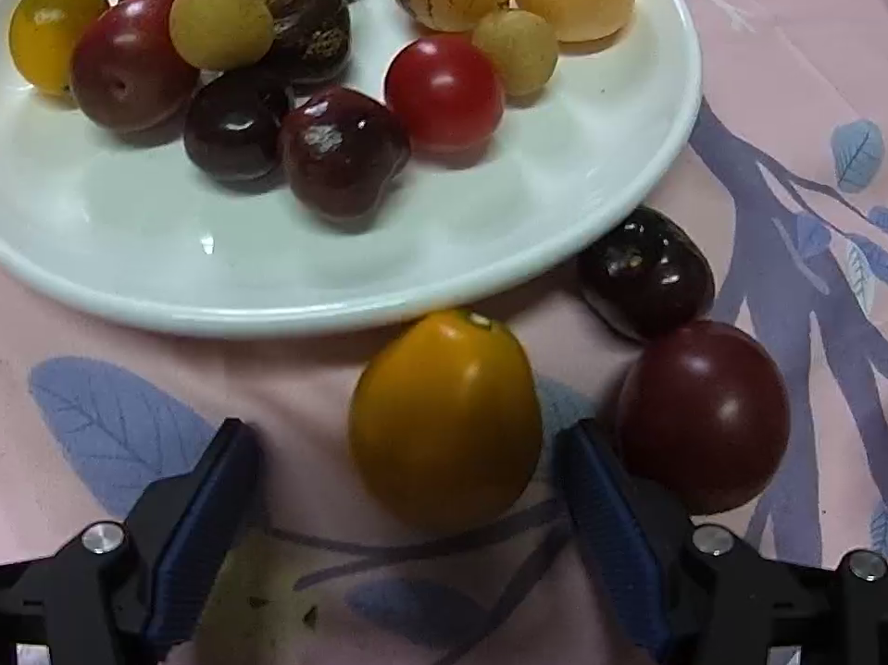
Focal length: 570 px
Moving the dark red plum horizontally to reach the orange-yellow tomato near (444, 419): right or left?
Left.
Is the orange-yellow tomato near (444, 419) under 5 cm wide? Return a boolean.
True
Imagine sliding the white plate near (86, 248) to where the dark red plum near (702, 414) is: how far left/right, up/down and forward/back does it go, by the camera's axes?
13.7 cm to the right, then 3.3 cm down, then 3.4 cm back.
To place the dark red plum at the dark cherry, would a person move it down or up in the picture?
Up.
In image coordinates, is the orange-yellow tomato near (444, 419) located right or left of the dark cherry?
Left.
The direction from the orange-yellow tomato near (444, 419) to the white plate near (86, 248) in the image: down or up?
Up.
